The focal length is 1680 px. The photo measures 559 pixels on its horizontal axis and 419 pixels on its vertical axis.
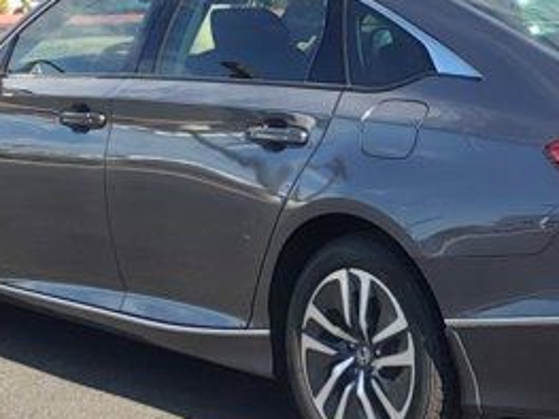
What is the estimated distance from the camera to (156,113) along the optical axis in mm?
5644

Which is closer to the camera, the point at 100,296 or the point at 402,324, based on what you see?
the point at 402,324

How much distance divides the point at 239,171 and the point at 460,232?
3.15 ft

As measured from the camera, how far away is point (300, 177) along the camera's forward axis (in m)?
5.06

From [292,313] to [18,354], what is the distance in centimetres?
188

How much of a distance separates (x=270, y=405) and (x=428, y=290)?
1.30 m

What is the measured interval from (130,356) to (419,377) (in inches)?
83.3

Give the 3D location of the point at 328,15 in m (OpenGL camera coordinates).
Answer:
(0.15, 0.60, -5.30)

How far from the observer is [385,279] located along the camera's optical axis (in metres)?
4.83

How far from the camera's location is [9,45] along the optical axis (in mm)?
6619

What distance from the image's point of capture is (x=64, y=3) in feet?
21.3

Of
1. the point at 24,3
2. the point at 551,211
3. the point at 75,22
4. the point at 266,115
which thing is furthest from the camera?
the point at 24,3

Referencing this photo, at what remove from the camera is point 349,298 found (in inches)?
196

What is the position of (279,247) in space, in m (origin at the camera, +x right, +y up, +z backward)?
(0.00, -0.12, -5.16)

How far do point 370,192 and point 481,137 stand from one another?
393 mm

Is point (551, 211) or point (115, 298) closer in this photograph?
point (551, 211)

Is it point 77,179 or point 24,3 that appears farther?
point 24,3

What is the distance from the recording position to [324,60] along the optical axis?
17.2 feet

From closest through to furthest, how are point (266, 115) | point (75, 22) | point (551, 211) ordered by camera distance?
point (551, 211)
point (266, 115)
point (75, 22)

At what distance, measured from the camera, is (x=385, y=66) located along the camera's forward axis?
16.5 ft

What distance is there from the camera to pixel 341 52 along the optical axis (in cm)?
519

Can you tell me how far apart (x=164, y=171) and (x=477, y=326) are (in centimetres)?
143

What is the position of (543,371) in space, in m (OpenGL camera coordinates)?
(0.70, -0.43, -4.44)
